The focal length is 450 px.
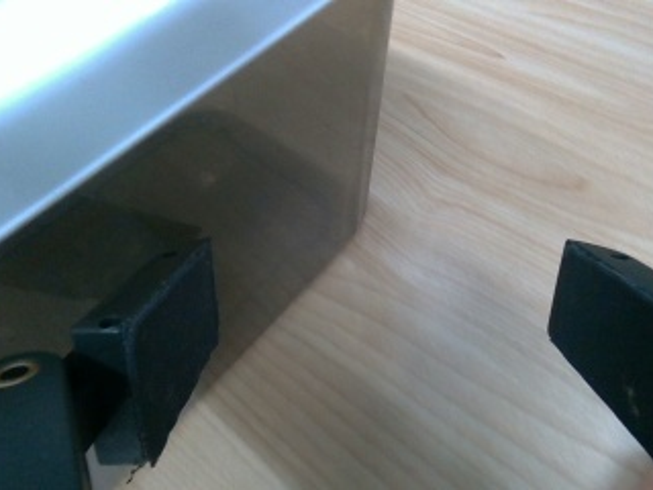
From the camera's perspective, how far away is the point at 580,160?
199mm

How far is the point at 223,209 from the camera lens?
0.325 feet

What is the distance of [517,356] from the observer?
0.156 meters

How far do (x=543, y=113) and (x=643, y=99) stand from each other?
5.1 centimetres

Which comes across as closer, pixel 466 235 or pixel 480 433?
pixel 480 433

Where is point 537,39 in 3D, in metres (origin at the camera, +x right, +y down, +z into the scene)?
(0.121, -0.117, 0.247)

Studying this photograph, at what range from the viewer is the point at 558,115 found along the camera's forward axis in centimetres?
21.5

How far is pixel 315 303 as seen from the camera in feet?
0.567

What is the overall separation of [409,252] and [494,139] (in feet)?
0.252

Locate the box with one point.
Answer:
[162,154]

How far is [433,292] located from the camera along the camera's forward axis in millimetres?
171

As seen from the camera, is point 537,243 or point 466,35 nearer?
point 537,243

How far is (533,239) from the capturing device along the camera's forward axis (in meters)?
0.180

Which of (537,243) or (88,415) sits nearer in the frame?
(88,415)

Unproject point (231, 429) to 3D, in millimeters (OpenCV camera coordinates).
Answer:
(-32, 62, 150)

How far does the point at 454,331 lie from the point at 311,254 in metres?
0.060

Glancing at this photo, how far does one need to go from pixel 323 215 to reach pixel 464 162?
86 millimetres

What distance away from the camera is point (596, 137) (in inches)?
8.07
